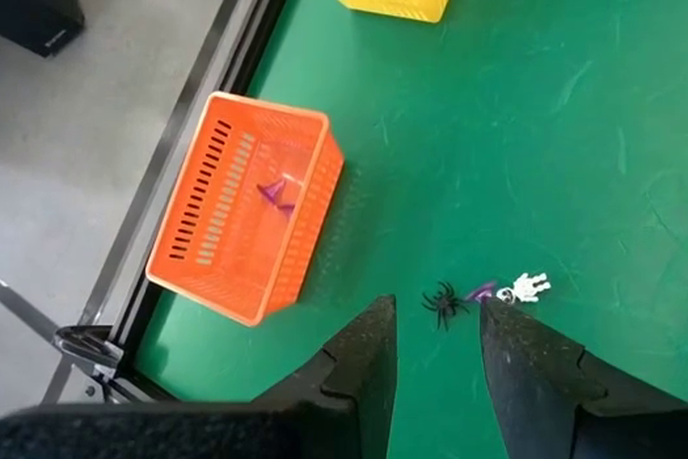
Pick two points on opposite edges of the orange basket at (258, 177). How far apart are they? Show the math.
Actual size: about 11.4 cm
Edges: (177, 182), (318, 231)
Size in the image = sqrt((318 - 177)^2 + (231 - 182)^2) = 149 px
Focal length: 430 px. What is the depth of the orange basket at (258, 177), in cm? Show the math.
Depth = focal length * actual size / size in the image = 430 * 11.4 / 149 = 32.9 cm
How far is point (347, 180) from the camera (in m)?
0.34
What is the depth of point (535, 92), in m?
0.30
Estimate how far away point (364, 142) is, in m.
0.34
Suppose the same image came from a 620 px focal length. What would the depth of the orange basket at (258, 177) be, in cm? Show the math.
Depth = focal length * actual size / size in the image = 620 * 11.4 / 149 = 47.4 cm
